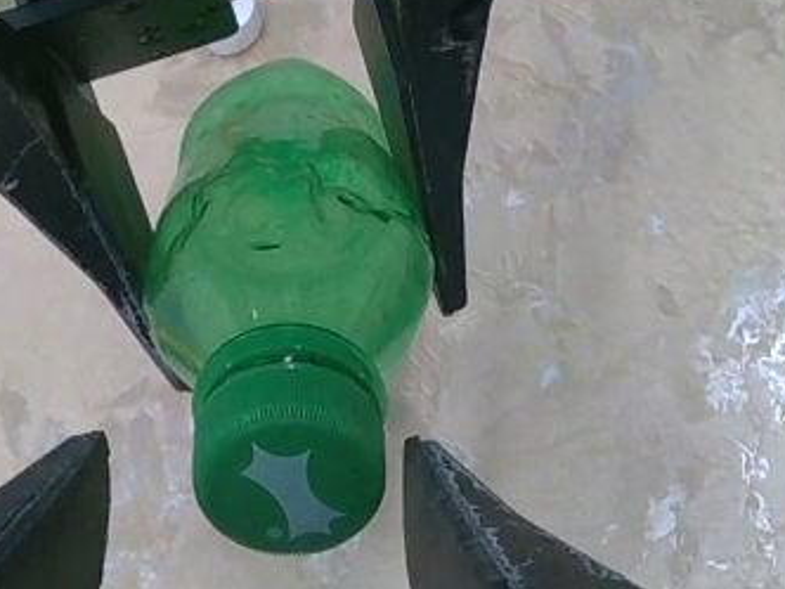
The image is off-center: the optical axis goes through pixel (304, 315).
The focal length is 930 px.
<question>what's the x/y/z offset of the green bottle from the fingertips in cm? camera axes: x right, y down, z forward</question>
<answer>[0.6, -3.6, 2.1]</answer>
